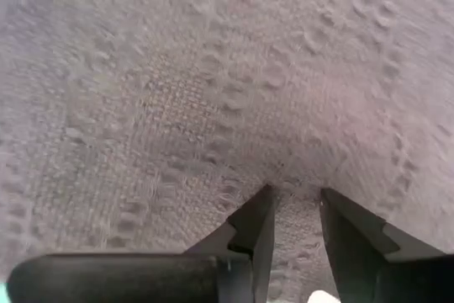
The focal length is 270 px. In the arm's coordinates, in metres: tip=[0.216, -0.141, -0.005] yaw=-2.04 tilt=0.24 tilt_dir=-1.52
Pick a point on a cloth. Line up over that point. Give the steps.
Cloth: pixel (293, 211)
Where the gripper would land: (293, 198)
Gap right in the image ≈ 0.000 m
Gap up in the image ≈ -0.006 m
Image right, in the arm's axes = (cos(yaw), sin(yaw)) = (cos(-2.04), sin(-2.04)) = (-0.452, -0.892)
Image up, in the arm's axes = (-sin(yaw), cos(yaw)) = (0.892, -0.452)
Move = gap right × image right + gap up × image up = 0.000 × (-0.452, -0.892) + (-0.006) × (0.892, -0.452) = (-0.005, 0.003) m
Goal = tip + move = (0.216, -0.141) + (-0.005, 0.003) = (0.211, -0.138) m
Length of the move = √((-0.005)² + 0.003²) = 0.006 m
Lined up to begin with (within 0.02 m)? 0.006 < 0.02, so yes
